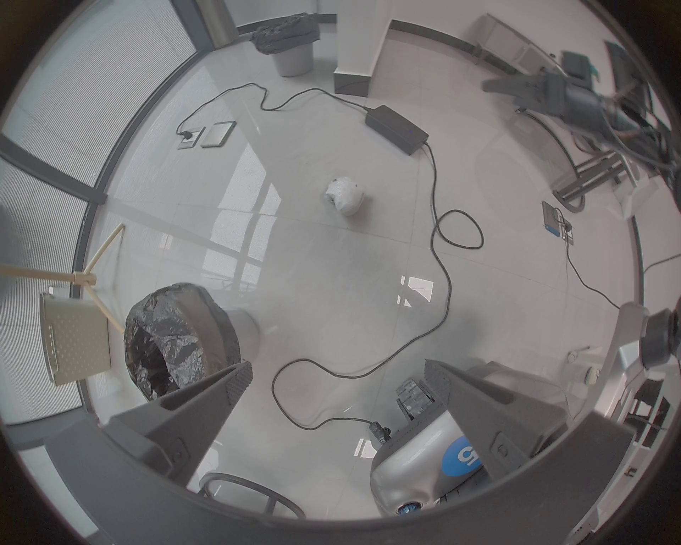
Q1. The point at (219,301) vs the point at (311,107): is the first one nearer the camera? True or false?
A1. True

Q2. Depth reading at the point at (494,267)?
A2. ~0.477 m

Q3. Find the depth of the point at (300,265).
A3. ~0.483 m

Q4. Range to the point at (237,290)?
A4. ~0.477 m

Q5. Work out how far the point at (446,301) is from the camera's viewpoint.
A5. ~0.469 m

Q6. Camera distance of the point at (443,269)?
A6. ~0.478 m

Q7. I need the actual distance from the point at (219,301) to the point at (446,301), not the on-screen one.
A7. ~0.647 m

